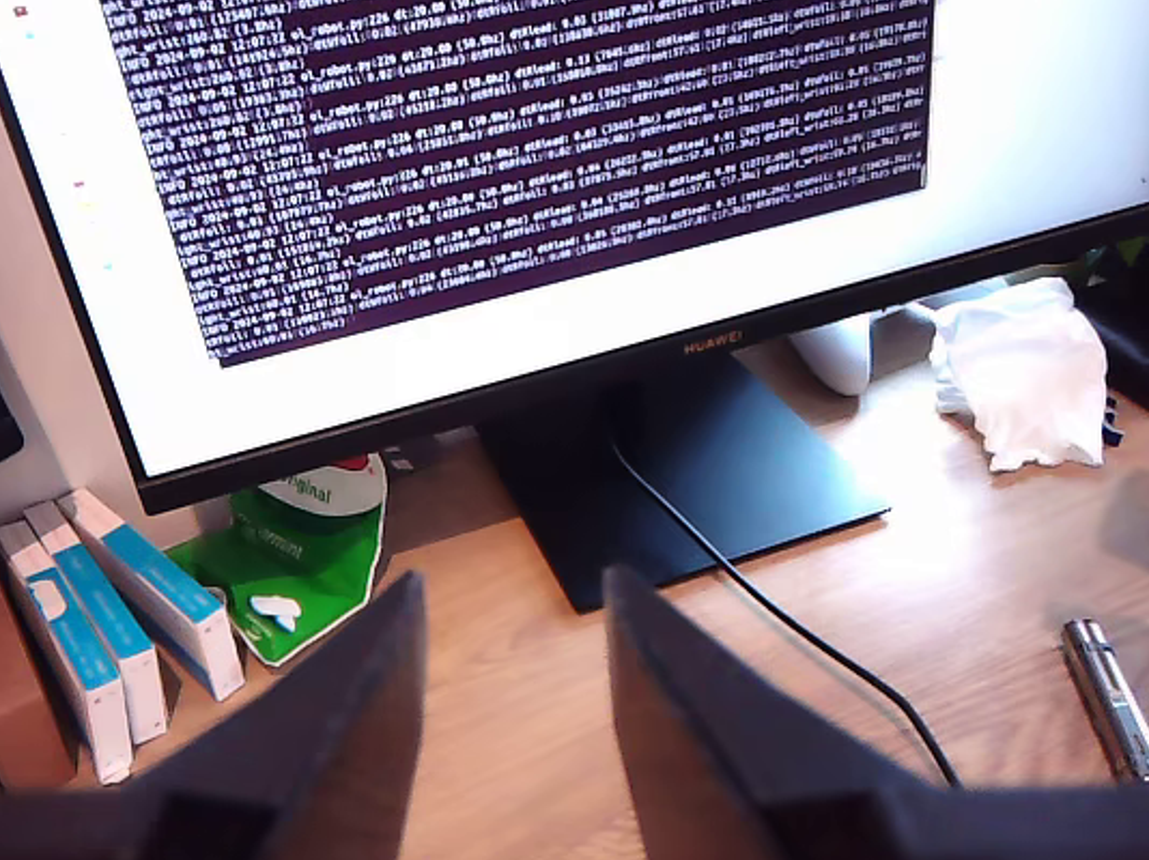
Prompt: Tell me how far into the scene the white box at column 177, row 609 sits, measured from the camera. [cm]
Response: 46.5 centimetres

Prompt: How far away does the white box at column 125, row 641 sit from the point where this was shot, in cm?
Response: 45.0 centimetres

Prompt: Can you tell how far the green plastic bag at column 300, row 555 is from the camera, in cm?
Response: 55.2 centimetres

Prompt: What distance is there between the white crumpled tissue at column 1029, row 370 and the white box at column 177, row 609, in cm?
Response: 48.9 centimetres

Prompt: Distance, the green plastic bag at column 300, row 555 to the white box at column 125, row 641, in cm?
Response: 12.1 centimetres

